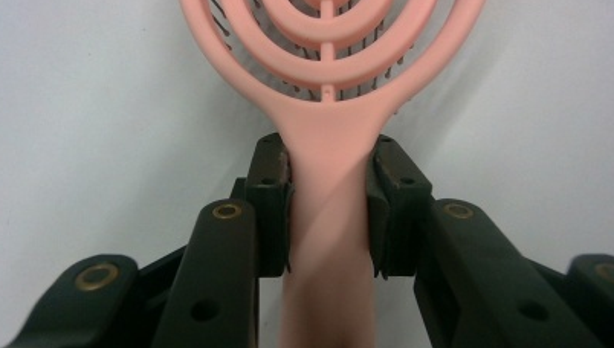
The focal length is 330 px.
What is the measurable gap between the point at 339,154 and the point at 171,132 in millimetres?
61

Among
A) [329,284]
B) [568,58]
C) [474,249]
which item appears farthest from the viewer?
[568,58]

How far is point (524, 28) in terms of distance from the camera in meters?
0.11

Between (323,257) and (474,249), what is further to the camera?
(323,257)

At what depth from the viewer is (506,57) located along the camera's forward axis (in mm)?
108

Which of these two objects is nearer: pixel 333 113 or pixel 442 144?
pixel 333 113

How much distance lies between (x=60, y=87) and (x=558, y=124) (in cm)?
16.9

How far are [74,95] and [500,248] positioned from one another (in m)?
0.14

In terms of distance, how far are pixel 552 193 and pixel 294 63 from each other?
0.09 m

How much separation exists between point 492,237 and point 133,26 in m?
0.13

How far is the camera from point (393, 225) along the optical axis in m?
0.07

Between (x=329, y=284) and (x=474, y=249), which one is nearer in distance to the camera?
(x=474, y=249)

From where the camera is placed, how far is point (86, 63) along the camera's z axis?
0.11 m

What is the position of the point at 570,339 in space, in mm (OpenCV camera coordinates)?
(36, 23, 45)

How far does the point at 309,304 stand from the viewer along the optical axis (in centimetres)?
8.7

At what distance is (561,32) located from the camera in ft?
0.35

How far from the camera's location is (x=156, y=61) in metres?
0.11

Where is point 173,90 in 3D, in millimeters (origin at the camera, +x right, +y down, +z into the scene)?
(-46, -29, 113)

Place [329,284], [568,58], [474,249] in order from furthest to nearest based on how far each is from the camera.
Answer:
[568,58] > [329,284] > [474,249]

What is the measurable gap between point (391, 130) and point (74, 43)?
0.376 feet

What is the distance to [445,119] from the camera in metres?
0.11

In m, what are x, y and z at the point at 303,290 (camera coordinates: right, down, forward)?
(-0.001, 0.031, 0.088)

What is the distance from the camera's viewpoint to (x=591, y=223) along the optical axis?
0.10 metres
